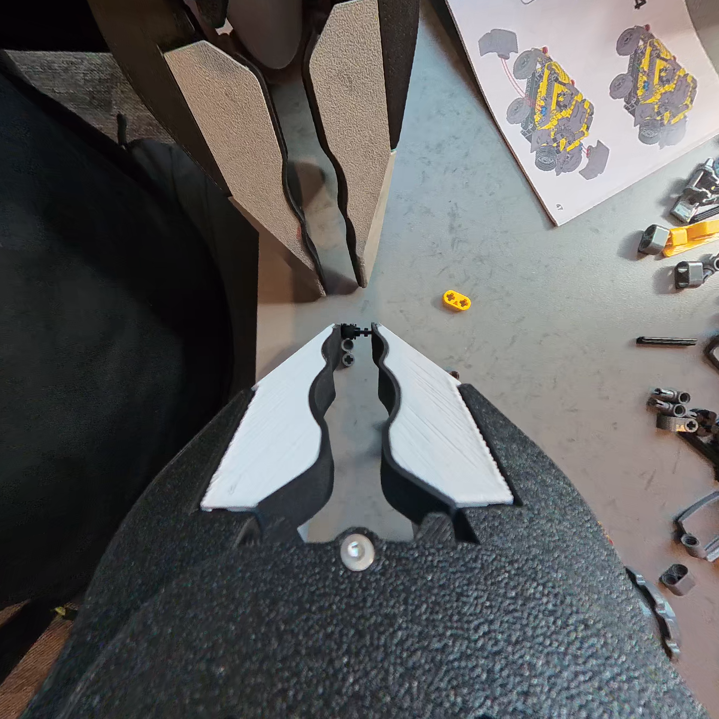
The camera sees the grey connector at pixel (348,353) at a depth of 0.167 m.
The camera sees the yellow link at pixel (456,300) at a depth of 0.168 m.
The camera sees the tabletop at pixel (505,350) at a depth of 0.173 m.
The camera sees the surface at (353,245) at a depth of 0.141 m.
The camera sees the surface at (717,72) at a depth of 0.174 m.
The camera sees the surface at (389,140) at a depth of 0.115 m.
